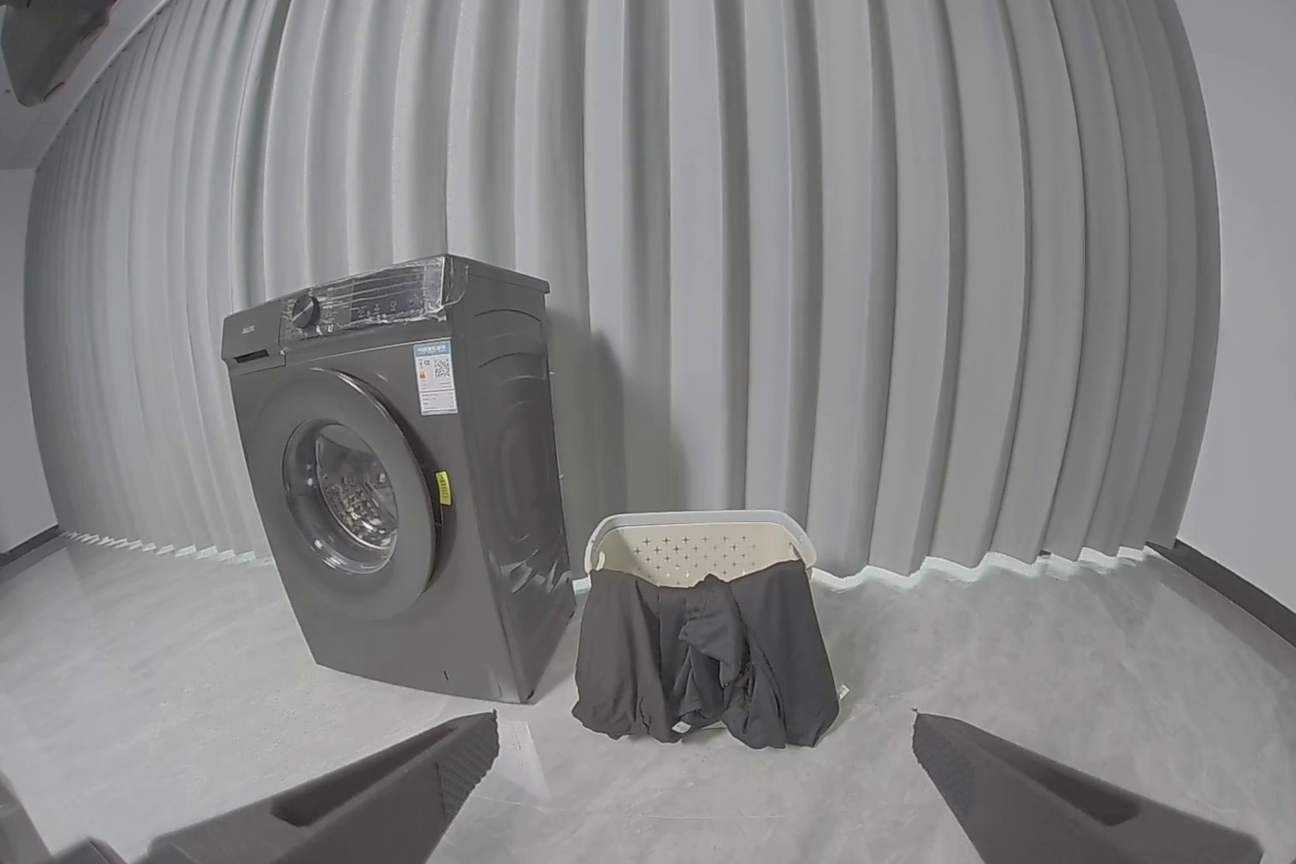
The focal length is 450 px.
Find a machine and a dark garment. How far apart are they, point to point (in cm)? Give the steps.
Machine: pixel (393, 395), depth ≈ 62.5 cm
Dark garment: pixel (669, 661), depth ≈ 68.1 cm
Offset in the image plane ≈ 60.9 cm
Depth offset = 68.1 - 62.5 = 5.6 cm
Straight-line distance = √(offset in the image plane² + depth offset²) = √(60.9² + 5.6²) = 61.2 cm
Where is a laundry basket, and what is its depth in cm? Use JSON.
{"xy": [663, 547], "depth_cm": 92.0}
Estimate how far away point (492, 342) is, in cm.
70.9
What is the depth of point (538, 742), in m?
0.756
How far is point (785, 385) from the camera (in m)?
1.109
